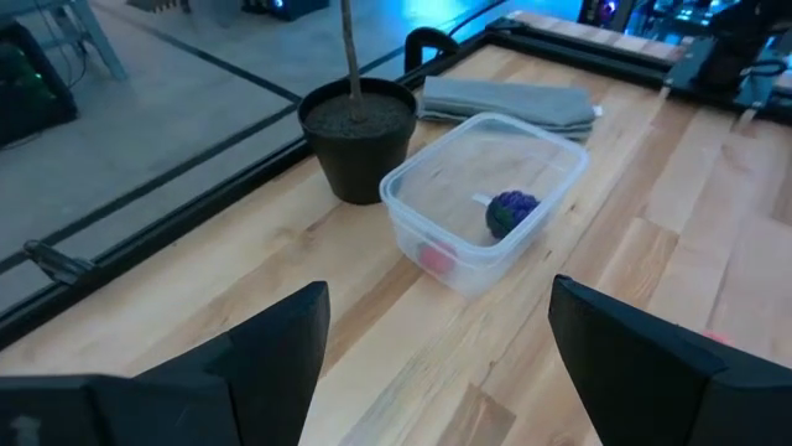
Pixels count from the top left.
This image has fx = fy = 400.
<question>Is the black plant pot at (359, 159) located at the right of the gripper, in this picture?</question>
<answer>no</answer>
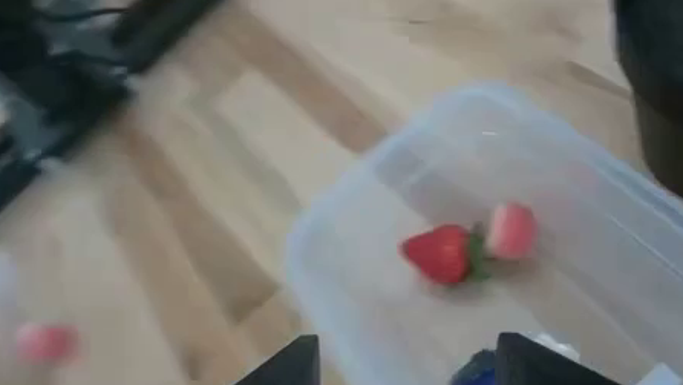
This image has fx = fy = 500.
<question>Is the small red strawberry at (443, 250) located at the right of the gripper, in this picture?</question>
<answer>yes</answer>
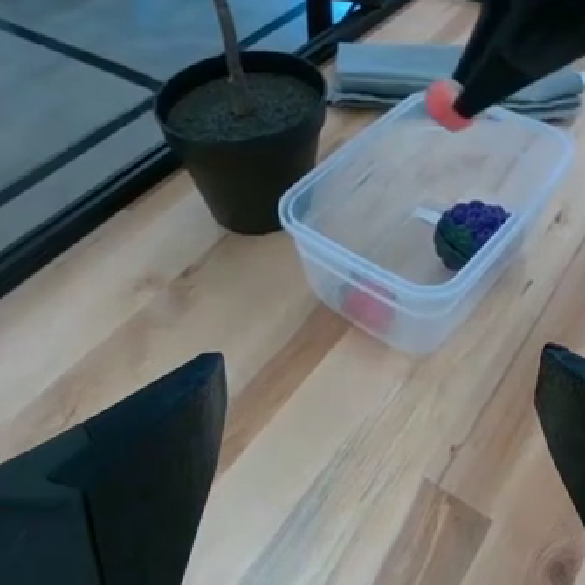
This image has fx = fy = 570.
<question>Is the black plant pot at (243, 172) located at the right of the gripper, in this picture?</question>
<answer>no</answer>
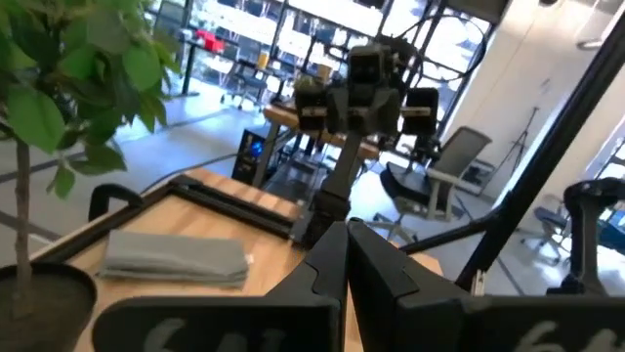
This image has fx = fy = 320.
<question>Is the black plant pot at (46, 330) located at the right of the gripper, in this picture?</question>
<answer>no</answer>
